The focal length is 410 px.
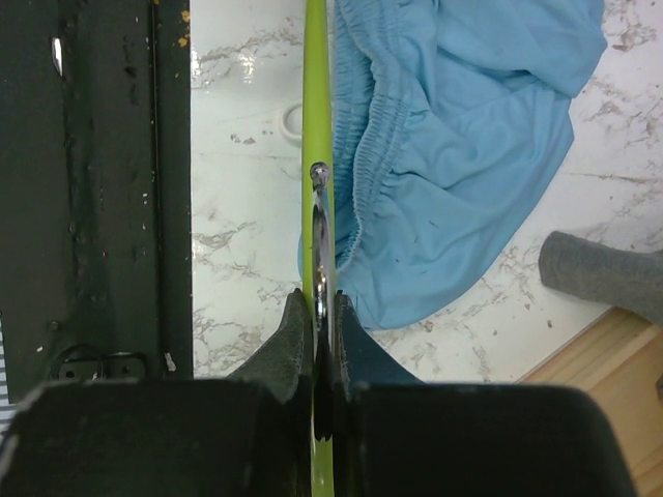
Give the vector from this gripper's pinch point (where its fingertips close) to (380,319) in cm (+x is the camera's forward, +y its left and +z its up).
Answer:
(21.3, -4.8, -4.2)

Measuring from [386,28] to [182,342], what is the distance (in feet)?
1.02

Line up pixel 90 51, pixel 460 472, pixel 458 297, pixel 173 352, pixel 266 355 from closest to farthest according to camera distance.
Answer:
pixel 460 472, pixel 266 355, pixel 90 51, pixel 173 352, pixel 458 297

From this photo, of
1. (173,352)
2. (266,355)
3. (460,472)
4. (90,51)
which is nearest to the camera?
(460,472)

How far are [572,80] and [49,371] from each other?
1.695 ft

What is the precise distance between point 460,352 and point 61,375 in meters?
0.37

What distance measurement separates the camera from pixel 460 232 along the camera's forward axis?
14.07 inches

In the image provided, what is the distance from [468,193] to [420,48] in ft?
0.42

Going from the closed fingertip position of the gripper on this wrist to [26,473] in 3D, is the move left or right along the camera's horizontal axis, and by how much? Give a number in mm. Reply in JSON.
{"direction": "left", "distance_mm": 21}

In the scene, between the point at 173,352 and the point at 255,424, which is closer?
the point at 255,424

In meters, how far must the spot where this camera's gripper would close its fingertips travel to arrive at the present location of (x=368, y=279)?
0.21

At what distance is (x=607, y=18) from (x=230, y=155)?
16.23 inches

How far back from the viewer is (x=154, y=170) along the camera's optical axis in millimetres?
322

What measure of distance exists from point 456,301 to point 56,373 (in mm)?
362

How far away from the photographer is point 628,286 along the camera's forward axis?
0.37m

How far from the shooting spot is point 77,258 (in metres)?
0.31

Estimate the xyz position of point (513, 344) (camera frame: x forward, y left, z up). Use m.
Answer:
(0.443, -0.202, -0.105)

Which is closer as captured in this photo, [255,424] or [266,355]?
[255,424]

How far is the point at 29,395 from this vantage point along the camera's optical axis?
12.43 inches

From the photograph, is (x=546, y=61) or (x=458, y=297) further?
(x=458, y=297)

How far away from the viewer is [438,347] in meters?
0.42

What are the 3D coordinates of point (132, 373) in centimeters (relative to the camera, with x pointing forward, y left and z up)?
(33.1, 16.3, -10.2)

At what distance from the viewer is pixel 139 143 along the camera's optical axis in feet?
1.03

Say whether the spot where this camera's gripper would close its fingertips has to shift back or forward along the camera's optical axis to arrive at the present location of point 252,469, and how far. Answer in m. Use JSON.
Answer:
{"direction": "back", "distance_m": 0.110}

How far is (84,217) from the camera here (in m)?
0.31

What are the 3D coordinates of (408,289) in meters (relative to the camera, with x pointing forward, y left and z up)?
(0.361, -0.071, -0.036)

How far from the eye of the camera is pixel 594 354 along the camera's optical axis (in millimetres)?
432
